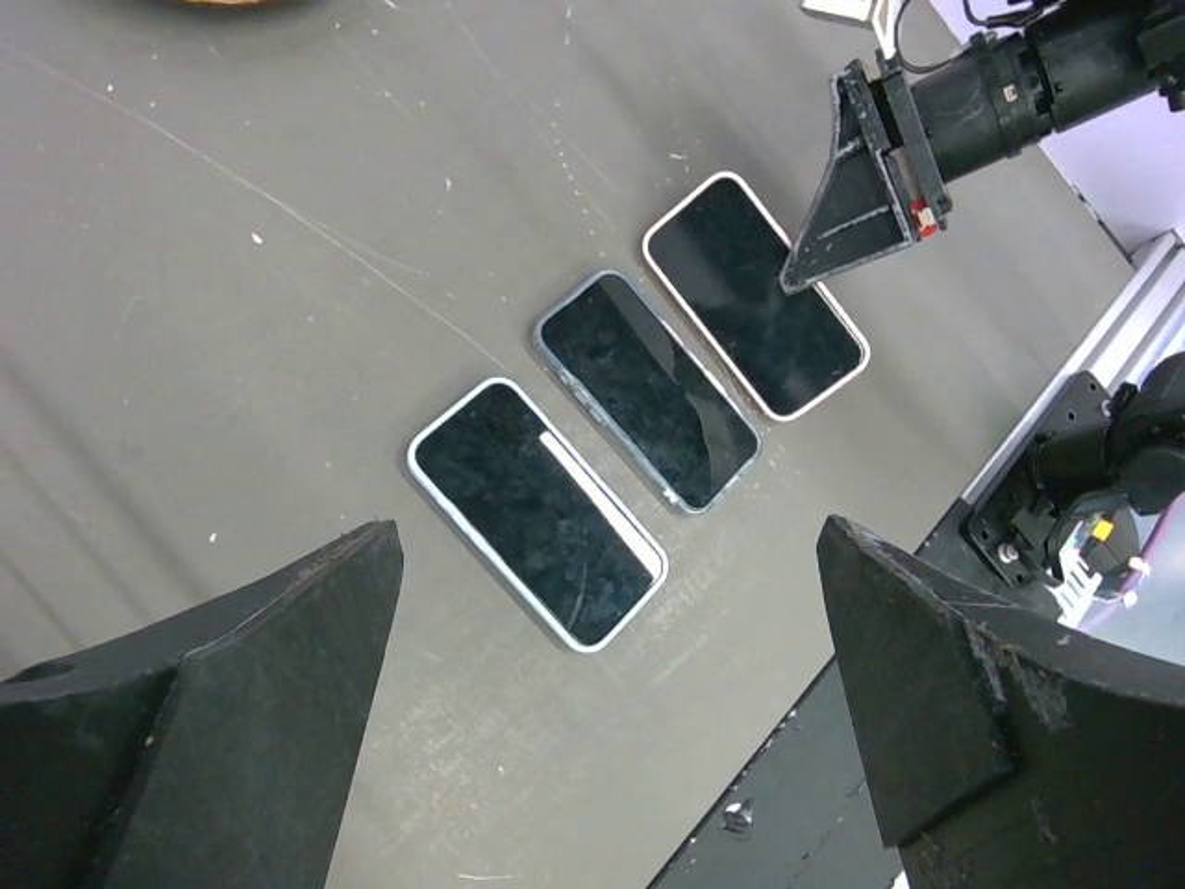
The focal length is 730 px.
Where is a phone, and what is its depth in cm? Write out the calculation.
Pixel: (491, 462)
Opposite edges: (447, 411), (630, 616)
Apparent size = √((630 − 447)² + (616 − 411)²) = 275 px
True size ≈ 15.0 cm
Depth = focal length × true size ÷ apparent size = 730 × 15.0 ÷ 275 = 39.8 cm
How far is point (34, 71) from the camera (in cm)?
36.8
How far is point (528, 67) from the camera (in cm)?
46.9
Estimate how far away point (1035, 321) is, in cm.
58.0
